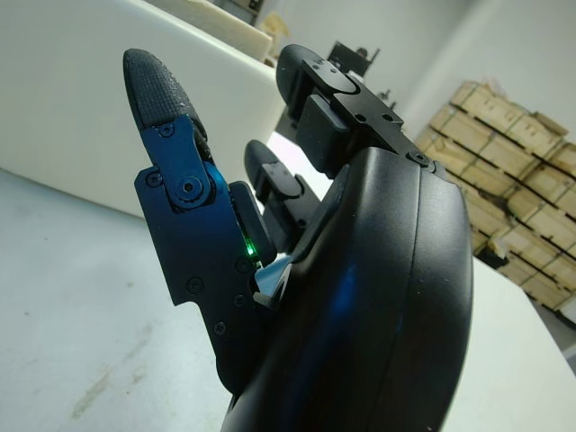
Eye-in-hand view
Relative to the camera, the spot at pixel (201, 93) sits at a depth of 0.20 m.
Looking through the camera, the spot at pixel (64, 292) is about 0.19 m away.
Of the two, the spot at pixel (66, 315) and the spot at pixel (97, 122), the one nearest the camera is the spot at pixel (66, 315).
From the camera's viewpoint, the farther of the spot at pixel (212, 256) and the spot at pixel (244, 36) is the spot at pixel (244, 36).
